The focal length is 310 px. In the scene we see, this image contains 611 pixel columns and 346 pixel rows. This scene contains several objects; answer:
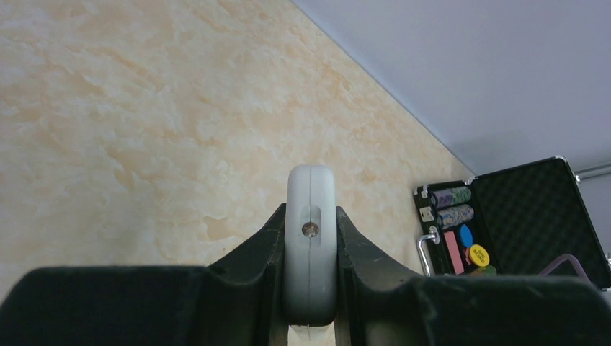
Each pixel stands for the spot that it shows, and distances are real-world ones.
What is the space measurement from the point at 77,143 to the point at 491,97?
0.797 metres

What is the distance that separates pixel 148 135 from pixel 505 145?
2.885 feet

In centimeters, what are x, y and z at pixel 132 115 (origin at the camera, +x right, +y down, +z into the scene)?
(-20.1, -6.5, 34.9)

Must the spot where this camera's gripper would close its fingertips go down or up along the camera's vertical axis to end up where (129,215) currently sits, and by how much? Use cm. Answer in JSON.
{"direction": "down", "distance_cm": 2.4}

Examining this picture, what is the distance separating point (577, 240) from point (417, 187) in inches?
14.89

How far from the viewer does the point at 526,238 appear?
0.724 metres

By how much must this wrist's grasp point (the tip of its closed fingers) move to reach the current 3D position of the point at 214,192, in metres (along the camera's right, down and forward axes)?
(-0.119, 0.004, 0.236)

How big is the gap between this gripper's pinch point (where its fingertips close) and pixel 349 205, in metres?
0.392

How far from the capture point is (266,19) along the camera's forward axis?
53.9cm

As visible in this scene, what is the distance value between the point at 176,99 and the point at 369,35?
0.444 m

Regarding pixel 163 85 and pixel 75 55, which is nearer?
pixel 75 55

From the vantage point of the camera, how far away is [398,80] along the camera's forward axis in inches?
29.13

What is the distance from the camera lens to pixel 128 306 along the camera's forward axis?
32mm

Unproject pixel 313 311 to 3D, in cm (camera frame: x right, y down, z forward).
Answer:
(0.1, 4.0, 9.0)

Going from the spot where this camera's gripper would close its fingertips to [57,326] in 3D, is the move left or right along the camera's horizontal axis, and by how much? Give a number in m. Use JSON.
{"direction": "left", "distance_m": 0.025}

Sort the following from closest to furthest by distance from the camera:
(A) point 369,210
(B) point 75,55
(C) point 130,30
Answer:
(B) point 75,55
(C) point 130,30
(A) point 369,210

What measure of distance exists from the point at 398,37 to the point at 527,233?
1.771ft

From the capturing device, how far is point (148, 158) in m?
0.346

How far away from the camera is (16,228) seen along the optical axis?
0.857ft

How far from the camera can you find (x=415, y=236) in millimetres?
632

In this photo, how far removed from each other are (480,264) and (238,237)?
58.5 centimetres

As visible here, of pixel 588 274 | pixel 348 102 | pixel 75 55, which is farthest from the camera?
pixel 588 274

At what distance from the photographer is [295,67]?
550 millimetres

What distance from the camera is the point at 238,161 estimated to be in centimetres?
41.9

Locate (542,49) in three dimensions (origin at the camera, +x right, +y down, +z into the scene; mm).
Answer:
(459, -245, 610)

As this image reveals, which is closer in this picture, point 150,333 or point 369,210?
point 150,333
